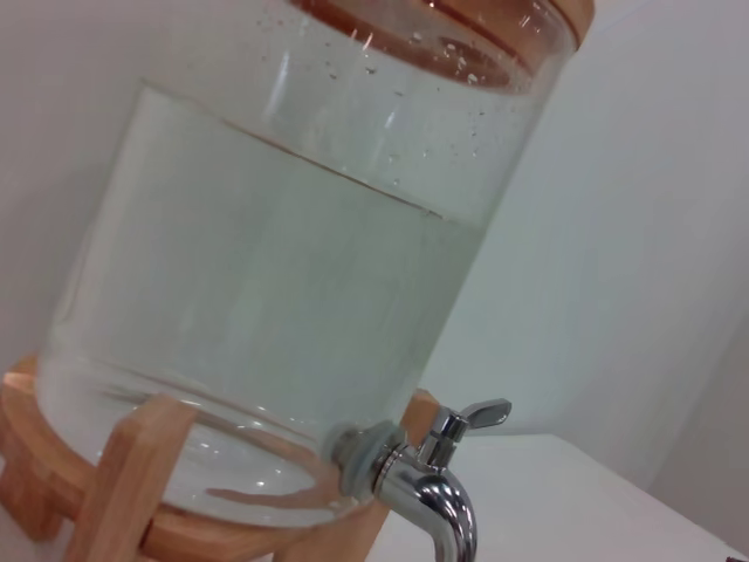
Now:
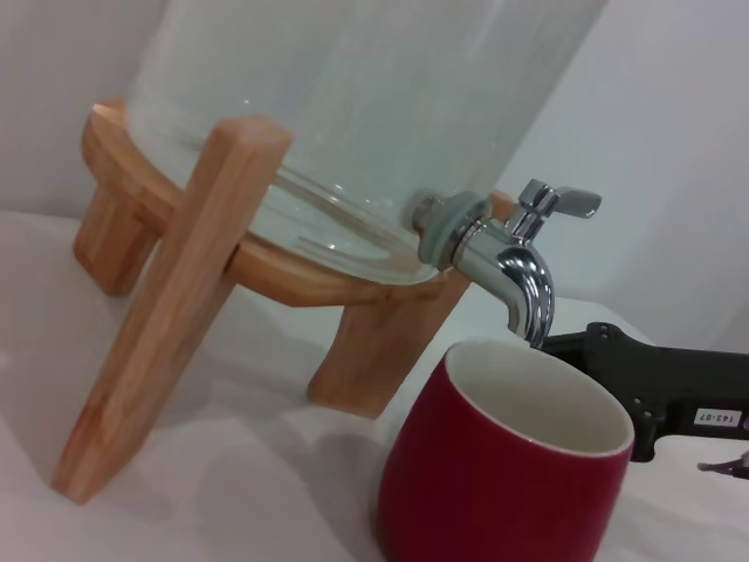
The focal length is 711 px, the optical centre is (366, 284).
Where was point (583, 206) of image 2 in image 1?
[494, 417]
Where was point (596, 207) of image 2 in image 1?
[508, 411]
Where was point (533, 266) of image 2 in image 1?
[447, 490]
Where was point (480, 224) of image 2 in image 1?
[396, 454]
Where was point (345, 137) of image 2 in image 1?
[256, 385]
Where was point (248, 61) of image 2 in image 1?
[155, 325]
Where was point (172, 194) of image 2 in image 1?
[83, 474]
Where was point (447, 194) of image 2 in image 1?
[363, 426]
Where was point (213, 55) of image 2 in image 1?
[121, 320]
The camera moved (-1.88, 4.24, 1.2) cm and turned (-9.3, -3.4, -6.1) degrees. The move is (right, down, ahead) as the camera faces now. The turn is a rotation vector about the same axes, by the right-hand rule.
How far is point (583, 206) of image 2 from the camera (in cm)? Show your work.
Same point in image 1: (494, 417)
Lens distortion: small
Corrected for the turn = (494, 417) rotated by (9.3, 3.4, 6.1) degrees = (527, 316)
Shift in y = 316 − 206 = 110 px
Pixels from centre = 316 − 284 = 32 px
Depth = (focal length × move down − pixels from centre × move ahead) ÷ shift = (711 × 4.24 − 32 × 1.2) ÷ 110 = (3014.64 − 38.4) ÷ 110 = 2976.24 ÷ 110 = 27.1 cm
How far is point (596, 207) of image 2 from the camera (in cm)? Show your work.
Same point in image 1: (508, 411)
Lens distortion: small
Corrected for the turn = (508, 411) rotated by (9.3, 3.4, 6.1) degrees = (541, 312)
Shift in y = 312 − 207 = 105 px
Pixels from centre = 312 − 284 = 28 px
Depth = (focal length × move down − pixels from centre × move ahead) ÷ shift = (711 × 4.24 − 28 × 1.2) ÷ 105 = (3014.64 − 33.6) ÷ 105 = 2981.04 ÷ 105 = 28.4 cm
